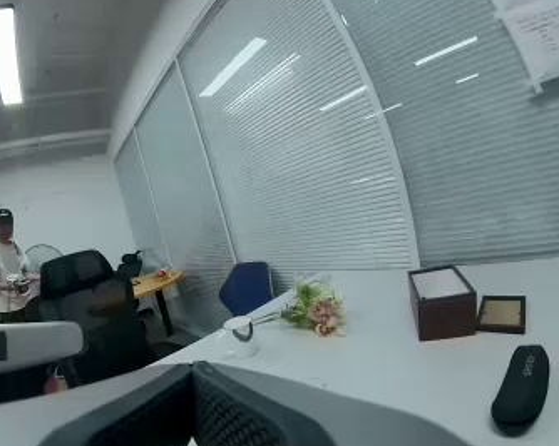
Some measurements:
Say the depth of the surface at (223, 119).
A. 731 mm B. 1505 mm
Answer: B. 1505 mm
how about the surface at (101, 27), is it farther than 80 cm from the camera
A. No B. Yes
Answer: B. Yes
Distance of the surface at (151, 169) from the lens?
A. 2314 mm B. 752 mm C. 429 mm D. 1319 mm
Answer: A. 2314 mm
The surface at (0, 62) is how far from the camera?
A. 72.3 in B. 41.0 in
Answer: B. 41.0 in
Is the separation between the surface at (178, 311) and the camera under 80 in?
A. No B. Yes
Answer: A. No
